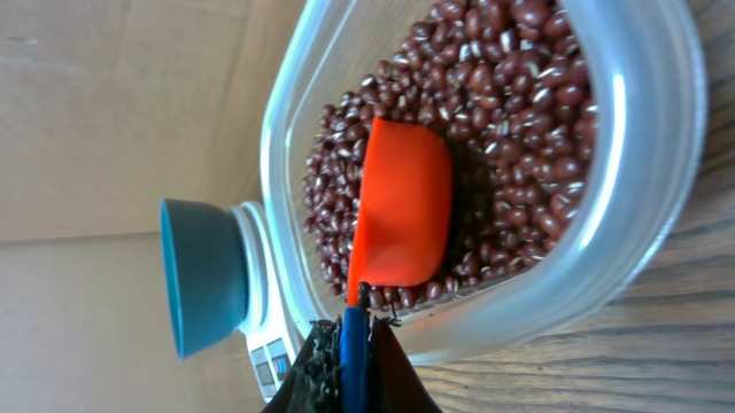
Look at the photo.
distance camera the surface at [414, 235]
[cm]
11.8cm.
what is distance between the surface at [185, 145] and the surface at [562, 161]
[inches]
28.5in.
